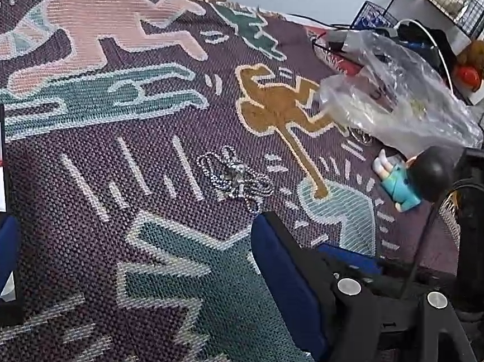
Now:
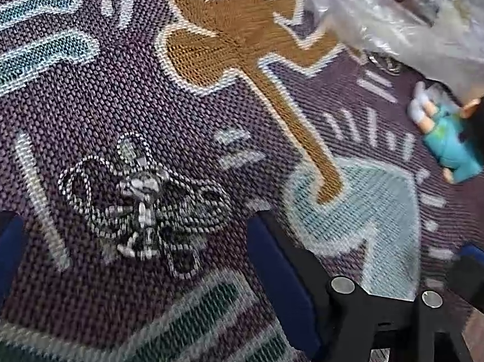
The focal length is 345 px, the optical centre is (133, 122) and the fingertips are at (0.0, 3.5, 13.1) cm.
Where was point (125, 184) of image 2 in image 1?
[226, 167]
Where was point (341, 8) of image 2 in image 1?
[335, 101]
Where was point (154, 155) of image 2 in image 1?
[238, 158]
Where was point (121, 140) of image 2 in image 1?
[223, 148]
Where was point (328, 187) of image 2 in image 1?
[320, 191]
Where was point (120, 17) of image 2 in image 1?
[216, 88]
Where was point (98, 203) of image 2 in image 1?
[215, 173]
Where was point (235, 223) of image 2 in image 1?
[275, 195]
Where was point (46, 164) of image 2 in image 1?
[189, 152]
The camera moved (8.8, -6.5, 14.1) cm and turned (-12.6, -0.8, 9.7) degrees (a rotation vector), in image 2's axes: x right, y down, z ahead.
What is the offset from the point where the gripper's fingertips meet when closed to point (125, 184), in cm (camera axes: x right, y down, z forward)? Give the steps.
In image 1: (226, 167)
Lens distortion: small
Without the rotation = (226, 167) rotated by (12.6, 0.8, -9.7) degrees = (231, 74)
Parallax in y = 74 - 184 = -110 px
Pixels from centre = 74 - 122 = -48 px
Depth = (focal length * move down - pixels from centre * move ahead) / parallax = (345 * (-6.5) - (-48) * 14.1) / (-110) = (-2242.5 - (-676.8)) / (-110) = -1565.7 / (-110) = 14.2 cm
Right of the camera = (x - centre x) * depth / focal length = (125 - 133) * 14.2 / 345 = -0.3 cm
Down from the camera = (y - centre y) * depth / focal length = (184 - 122) * 14.2 / 345 = 2.6 cm
Offset = (right, down, depth) - fingertips = (-0.3, 2.6, 14.2) - (0.0, 3.5, 13.1) = (-0.3, -0.9, 1.1) cm
Between the fingers? maybe
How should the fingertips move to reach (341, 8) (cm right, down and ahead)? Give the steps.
In image 1: (335, 101)
Lens distortion: too large to triangulate
Depth by eye ≈ 20.2 cm
Right of the camera ≈ 14.7 cm
Down from the camera ≈ -8.1 cm
Offset = (right, down, depth) - fingertips = (14.7, -8.1, 20.2) - (0.0, 3.5, 13.1) = (14.7, -11.6, 7.1) cm
Between the fingers? no
